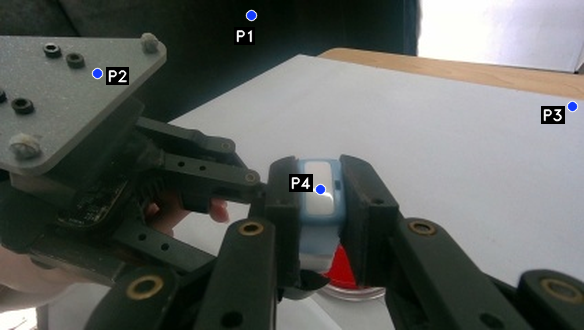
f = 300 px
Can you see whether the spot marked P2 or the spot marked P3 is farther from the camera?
Looks like the spot marked P3.
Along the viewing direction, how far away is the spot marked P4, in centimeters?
9.2 cm, roughly.
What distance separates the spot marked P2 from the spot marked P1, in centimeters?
Roughly 127.8 cm.
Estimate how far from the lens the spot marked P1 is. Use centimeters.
That's 122.4 cm.
